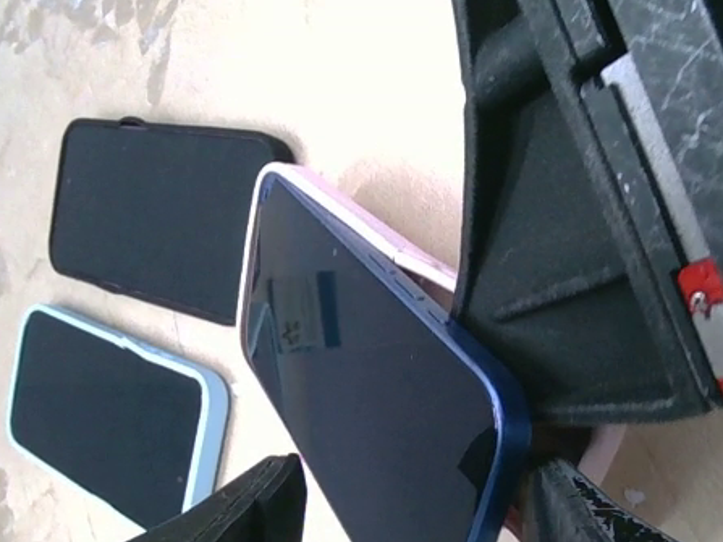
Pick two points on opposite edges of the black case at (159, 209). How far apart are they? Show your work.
Real size ≈ 7.5 cm
Endpoints: (133, 296), (184, 127)
Apparent size = √((184 - 133)² + (296 - 127)²) = 177 px
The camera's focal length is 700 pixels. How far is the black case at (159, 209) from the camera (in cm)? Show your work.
Distance from the camera = focal length · real size / apparent size = 700 · 7.5 / 177 = 29.7 cm
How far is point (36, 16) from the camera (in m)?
0.37
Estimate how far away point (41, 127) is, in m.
0.37
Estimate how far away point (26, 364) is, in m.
0.34
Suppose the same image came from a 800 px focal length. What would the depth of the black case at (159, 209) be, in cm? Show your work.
Distance from the camera = focal length · real size / apparent size = 800 · 7.5 / 177 = 33.9 cm
